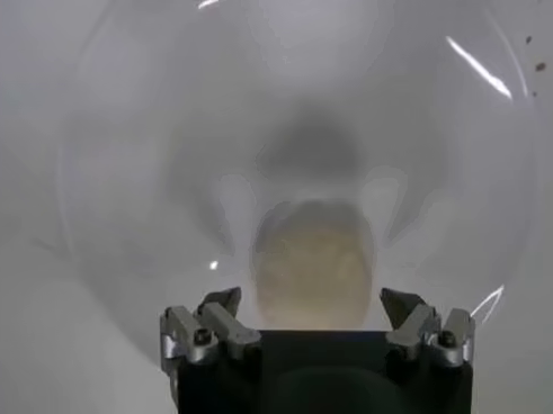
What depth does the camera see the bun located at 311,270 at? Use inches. 10.4 in
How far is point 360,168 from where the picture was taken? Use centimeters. 26.0 cm
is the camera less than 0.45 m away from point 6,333 yes
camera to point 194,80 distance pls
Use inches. 9.7 in
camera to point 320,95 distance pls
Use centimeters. 25.4 cm
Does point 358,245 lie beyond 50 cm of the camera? no
